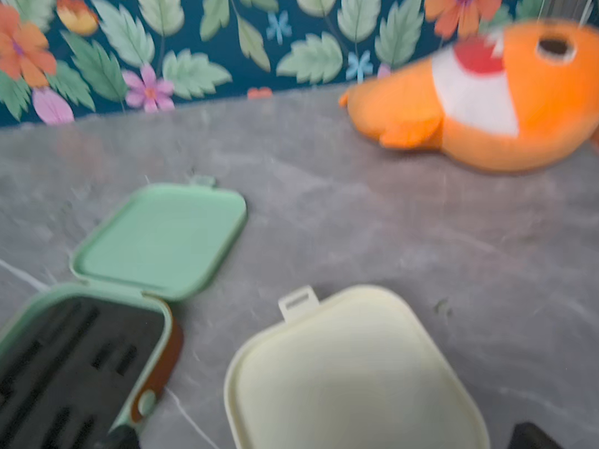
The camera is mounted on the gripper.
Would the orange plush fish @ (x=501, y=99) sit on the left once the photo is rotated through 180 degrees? yes
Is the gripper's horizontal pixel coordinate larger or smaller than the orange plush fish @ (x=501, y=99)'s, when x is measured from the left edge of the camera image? smaller
